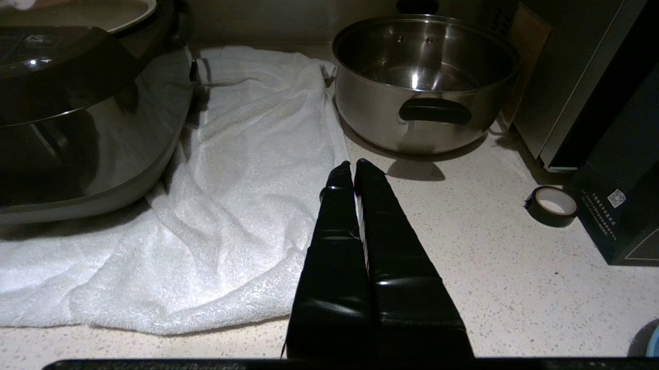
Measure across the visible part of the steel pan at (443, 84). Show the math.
True span ≈ 20.9 cm
Edge pixels: (335, 84), (507, 84)
Apparent span = 507 - 335 = 172 px
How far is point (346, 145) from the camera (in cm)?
47.1
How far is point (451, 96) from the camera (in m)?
0.357
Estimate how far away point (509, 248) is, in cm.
35.0
